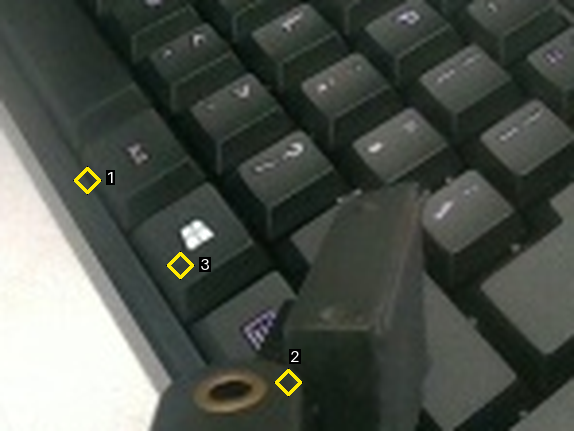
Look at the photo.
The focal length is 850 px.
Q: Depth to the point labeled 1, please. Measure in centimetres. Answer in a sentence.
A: By my estimate, the point labeled 1 is 17.3 cm from the camera.
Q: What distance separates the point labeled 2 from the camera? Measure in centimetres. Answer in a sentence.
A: From the viewpoint of this photo, the point labeled 2 is 7.4 cm away.
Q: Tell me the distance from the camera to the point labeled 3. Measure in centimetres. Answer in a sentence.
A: The point labeled 3 sits 15.2 cm from the camera.
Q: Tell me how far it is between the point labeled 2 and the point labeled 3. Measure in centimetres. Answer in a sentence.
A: The Euclidean distance from the point labeled 2 to the point labeled 3 measures 8.0 cm.
